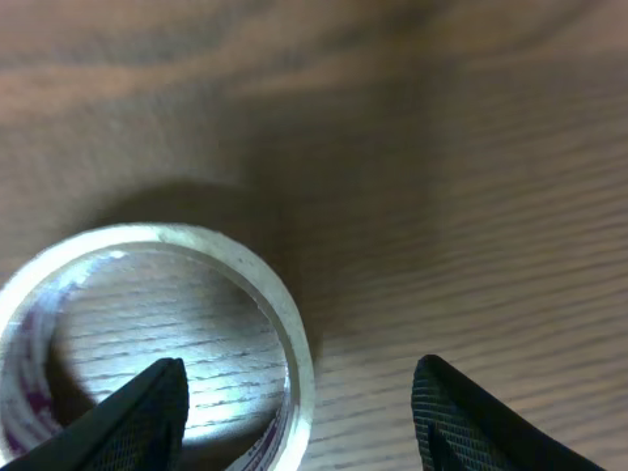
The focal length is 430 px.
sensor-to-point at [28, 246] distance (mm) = 128
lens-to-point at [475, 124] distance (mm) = 139
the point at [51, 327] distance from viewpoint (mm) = 129
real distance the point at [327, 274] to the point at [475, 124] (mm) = 68
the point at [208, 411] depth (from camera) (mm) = 134
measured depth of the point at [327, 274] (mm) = 136
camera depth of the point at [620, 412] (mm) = 147
